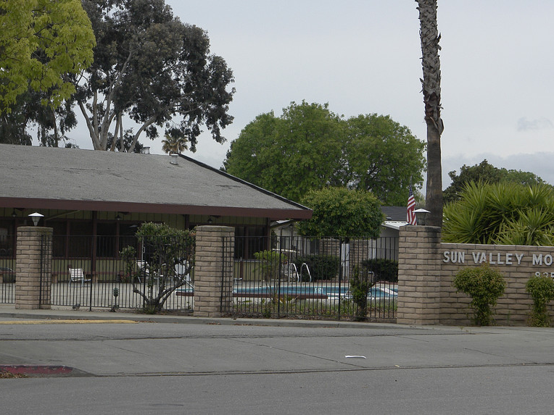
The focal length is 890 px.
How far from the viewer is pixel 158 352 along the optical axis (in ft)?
42.2

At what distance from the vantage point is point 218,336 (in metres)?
15.0

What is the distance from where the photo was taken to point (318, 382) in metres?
10.5

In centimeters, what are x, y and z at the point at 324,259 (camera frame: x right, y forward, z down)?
(103, 1946, 114)

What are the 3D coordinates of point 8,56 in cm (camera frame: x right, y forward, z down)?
(-532, 1747, -299)

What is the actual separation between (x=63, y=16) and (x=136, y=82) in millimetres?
32926

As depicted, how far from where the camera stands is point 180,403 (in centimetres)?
874

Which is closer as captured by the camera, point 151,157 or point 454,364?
point 454,364

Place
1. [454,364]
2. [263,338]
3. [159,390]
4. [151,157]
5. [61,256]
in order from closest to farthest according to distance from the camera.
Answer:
[159,390] < [454,364] < [263,338] < [61,256] < [151,157]

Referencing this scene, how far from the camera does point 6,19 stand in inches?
657

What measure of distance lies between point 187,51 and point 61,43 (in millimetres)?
34663

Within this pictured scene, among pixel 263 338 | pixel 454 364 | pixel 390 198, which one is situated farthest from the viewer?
pixel 390 198

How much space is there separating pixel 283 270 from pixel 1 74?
777 cm

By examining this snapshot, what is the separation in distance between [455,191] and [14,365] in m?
55.2

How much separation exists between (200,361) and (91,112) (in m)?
42.4

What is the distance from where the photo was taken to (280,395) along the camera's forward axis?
372 inches

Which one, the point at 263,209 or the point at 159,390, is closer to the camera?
the point at 159,390

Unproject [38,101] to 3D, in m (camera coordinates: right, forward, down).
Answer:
(-13.20, 48.93, -5.87)

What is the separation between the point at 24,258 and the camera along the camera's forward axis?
66.0 feet

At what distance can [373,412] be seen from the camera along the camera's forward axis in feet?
27.5

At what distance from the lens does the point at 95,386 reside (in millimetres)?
9824

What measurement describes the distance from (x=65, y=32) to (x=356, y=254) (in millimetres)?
9556

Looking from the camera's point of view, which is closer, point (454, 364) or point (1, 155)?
point (454, 364)
